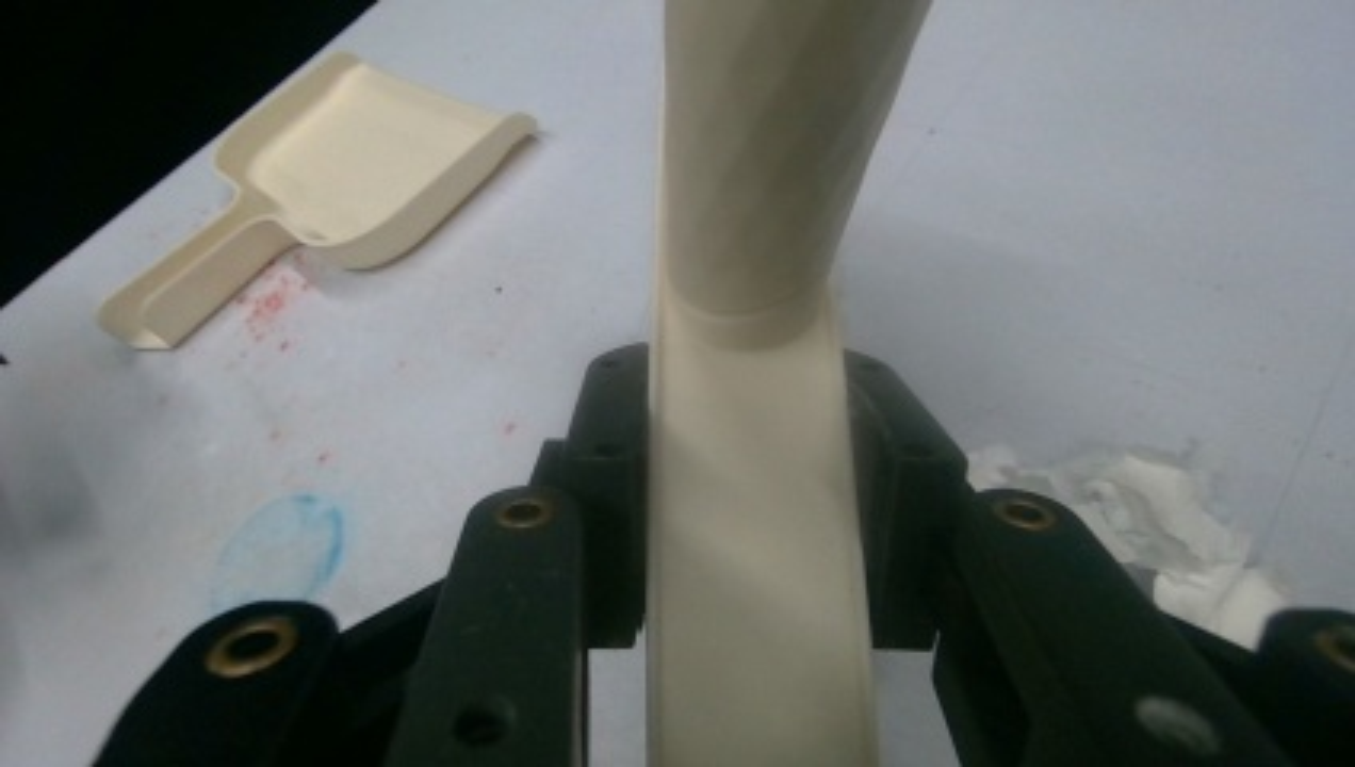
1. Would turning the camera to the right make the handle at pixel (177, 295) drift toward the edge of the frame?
yes
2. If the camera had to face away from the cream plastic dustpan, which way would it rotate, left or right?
right
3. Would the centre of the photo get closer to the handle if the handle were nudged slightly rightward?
yes
